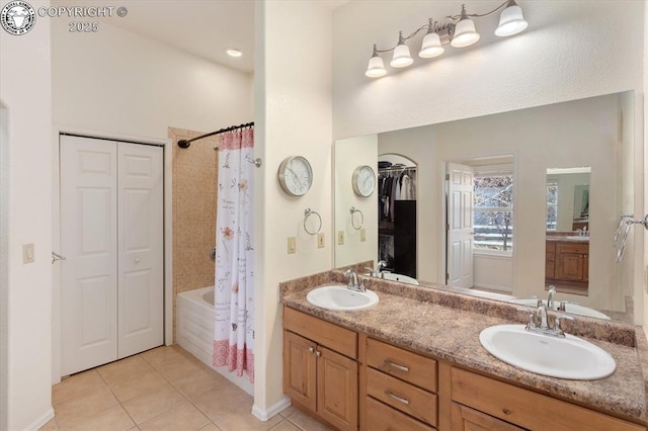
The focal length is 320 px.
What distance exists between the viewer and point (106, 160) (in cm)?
284

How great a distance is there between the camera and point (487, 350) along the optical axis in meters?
1.33

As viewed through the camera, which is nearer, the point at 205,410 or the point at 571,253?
the point at 571,253

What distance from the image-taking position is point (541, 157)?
168 cm

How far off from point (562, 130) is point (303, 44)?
5.69 ft

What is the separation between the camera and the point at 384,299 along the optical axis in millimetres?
2094

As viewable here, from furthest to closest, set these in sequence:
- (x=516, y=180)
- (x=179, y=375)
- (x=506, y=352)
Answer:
(x=179, y=375), (x=516, y=180), (x=506, y=352)

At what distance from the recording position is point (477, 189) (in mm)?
1890

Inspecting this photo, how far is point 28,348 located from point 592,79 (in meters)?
3.49

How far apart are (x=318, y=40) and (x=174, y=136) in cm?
178

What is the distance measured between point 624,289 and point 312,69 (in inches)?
88.8

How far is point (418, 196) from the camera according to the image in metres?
2.16

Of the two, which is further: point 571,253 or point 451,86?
point 451,86

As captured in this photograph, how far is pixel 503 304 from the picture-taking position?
5.66ft

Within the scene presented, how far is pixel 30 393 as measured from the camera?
78.3 inches

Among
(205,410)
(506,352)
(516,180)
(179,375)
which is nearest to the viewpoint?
(506,352)

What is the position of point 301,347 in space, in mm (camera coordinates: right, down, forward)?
(-148, 857, 2051)

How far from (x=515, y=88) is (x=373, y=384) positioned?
5.77 ft

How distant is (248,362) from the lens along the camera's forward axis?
94.1 inches

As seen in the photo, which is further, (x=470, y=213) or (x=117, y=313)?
(x=117, y=313)

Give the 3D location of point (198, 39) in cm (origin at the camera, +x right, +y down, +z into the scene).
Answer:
(-121, -170, 306)

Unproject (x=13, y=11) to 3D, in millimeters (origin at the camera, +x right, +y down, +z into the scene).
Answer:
(-1847, -1215, 1882)

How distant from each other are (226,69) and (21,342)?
3.09 meters
